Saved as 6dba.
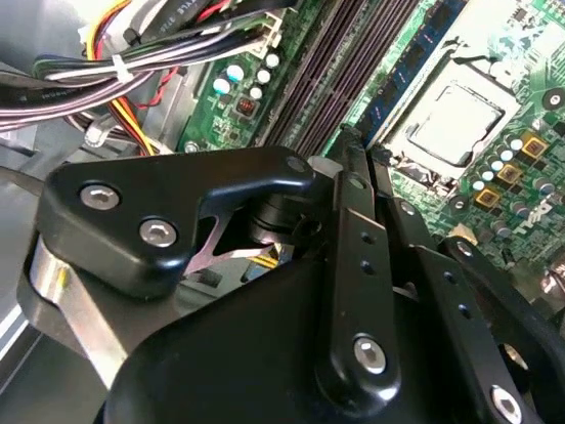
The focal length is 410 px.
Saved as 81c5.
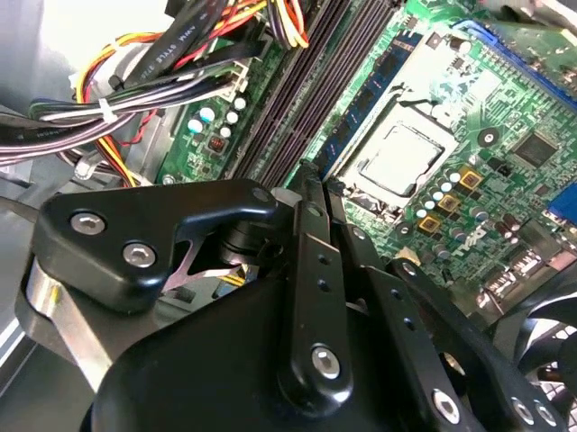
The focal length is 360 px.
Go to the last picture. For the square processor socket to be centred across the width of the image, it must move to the left.
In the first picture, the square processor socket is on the right.
